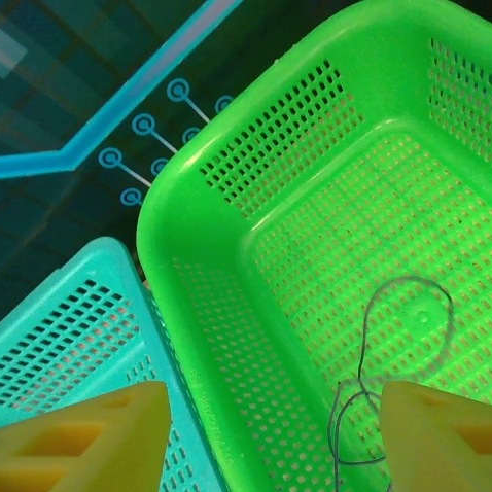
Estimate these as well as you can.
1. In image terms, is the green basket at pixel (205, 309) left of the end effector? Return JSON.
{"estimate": true}
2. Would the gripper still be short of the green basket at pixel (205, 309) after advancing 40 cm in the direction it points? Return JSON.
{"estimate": false}
